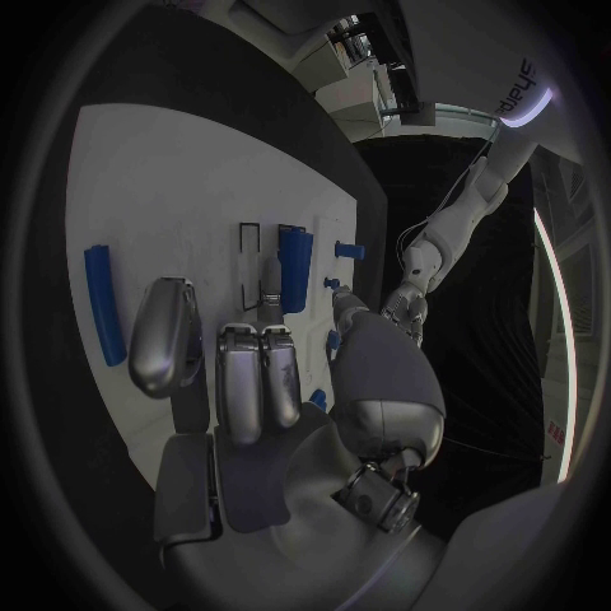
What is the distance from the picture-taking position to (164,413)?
0.09m

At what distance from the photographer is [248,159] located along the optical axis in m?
0.12

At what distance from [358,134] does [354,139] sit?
0.06 metres

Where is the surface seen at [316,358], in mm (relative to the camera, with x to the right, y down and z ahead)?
(24, 67, 264)

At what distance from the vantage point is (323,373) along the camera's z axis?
0.995ft

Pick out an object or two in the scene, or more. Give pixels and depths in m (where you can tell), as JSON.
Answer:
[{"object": "bar", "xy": [106, 304]}, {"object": "block", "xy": [294, 266], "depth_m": 0.147}]

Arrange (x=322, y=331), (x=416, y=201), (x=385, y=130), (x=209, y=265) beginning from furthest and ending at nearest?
1. (x=385, y=130)
2. (x=416, y=201)
3. (x=322, y=331)
4. (x=209, y=265)

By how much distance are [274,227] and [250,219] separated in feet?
0.07

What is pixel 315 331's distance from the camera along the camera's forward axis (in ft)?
0.81

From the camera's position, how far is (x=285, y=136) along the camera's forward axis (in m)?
0.15

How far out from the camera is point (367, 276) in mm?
433

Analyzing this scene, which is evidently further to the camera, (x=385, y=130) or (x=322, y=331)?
(x=385, y=130)

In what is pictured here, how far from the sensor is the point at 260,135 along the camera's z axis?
0.12m

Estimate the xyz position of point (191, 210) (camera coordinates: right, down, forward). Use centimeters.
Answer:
(-7.3, -5.0, 9.4)

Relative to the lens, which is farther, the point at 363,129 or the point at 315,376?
the point at 363,129

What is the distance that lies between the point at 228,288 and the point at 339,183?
22.0cm

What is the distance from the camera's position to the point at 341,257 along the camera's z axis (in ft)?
0.90

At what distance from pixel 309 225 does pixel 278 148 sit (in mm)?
81
